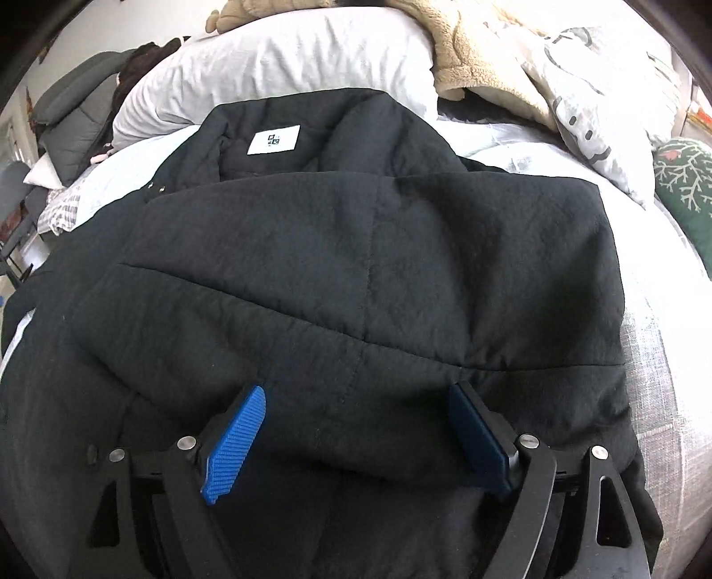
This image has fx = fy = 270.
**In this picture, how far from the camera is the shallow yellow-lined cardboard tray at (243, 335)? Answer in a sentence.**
I don't see any shallow yellow-lined cardboard tray in this image.

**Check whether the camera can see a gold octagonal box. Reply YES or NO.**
NO

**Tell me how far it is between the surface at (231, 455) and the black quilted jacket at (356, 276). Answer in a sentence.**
The actual distance between the surface at (231, 455) and the black quilted jacket at (356, 276) is close to 101 mm.

